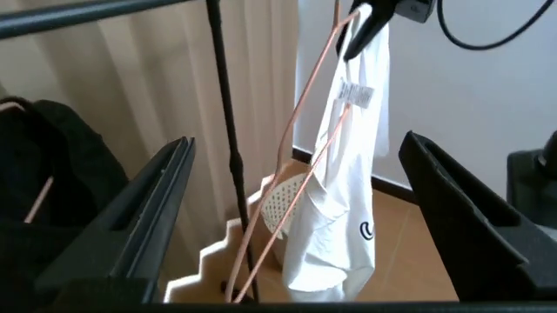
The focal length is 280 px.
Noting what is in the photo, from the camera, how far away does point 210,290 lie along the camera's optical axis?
3.958 feet

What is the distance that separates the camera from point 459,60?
1040 mm

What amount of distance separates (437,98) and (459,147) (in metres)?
0.249

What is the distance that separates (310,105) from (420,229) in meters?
0.856

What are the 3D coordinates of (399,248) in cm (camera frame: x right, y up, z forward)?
(59.0, -45.7, 134.2)

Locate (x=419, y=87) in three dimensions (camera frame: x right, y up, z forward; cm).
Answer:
(59.2, 27.5, 116.4)

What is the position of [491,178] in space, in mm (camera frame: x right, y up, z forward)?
(938, -112, 1214)

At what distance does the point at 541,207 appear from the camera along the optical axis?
18.25 inches

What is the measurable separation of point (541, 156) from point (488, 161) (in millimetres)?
762

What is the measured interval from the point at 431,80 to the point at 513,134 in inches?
14.64

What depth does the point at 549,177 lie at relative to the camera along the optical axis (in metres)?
0.511

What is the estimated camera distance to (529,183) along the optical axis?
510 millimetres

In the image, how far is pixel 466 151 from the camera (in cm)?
120.7

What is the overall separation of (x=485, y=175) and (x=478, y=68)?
1.597 ft

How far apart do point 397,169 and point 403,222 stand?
0.909ft

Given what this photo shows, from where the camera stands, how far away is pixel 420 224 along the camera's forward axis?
1.434 metres

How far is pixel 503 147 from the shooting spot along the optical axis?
112.3 cm

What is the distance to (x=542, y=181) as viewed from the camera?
0.508m

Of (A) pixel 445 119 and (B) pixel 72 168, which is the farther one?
(A) pixel 445 119

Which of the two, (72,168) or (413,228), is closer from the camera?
(72,168)
